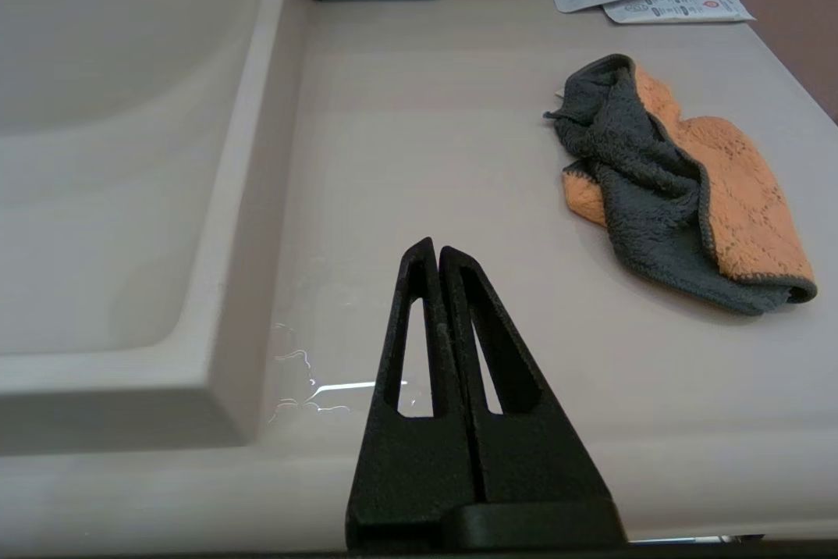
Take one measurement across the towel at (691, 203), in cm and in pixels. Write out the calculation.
Actual size ≈ 18.4 cm
Endpoints: (550, 112), (813, 282)
Size in the image = √((813 - 550)² + (282 - 112)²) = 313 px
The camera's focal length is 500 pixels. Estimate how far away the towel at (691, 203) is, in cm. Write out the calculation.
Depth = focal length × actual size / size in the image = 500 × 18.4 / 313 = 29.4 cm
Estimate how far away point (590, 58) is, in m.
0.392
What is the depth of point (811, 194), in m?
0.304
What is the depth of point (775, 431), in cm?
21.7
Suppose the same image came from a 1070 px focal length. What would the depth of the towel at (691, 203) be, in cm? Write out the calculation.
Depth = focal length × actual size / size in the image = 1070 × 18.4 / 313 = 62.9 cm
